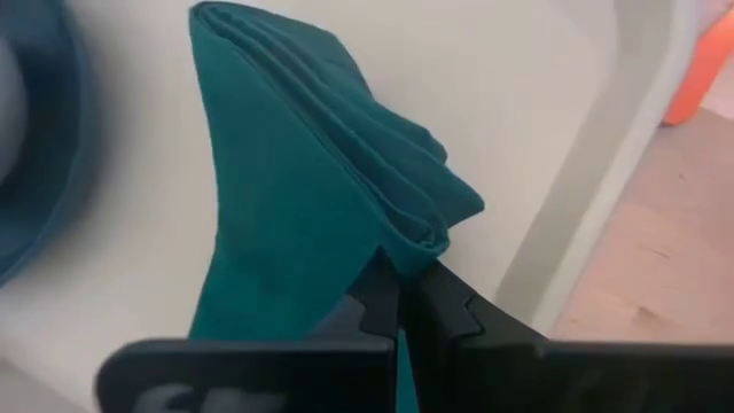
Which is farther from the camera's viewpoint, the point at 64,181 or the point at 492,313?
the point at 64,181

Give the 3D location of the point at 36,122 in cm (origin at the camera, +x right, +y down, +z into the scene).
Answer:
(-17.5, -4.4, 19.2)

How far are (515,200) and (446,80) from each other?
0.226 feet

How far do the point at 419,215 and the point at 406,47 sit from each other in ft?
0.399

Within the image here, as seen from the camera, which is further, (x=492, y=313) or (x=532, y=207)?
(x=532, y=207)

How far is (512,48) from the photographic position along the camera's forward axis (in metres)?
0.184

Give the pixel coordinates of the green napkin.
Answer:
[301,196]

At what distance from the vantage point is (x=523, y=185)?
17.6 centimetres

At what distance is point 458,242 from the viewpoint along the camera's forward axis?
17.7 cm

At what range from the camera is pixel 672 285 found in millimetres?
168

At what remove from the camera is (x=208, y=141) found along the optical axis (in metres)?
0.203

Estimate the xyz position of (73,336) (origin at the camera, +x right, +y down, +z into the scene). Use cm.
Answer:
(-16.3, 7.3, 20.2)

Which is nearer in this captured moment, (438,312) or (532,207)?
(438,312)

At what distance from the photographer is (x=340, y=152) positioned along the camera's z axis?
113 mm

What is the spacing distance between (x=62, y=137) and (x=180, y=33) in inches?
3.34

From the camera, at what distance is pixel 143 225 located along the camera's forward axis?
0.671 feet

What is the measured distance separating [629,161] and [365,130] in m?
0.118

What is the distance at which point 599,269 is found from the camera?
6.79 inches
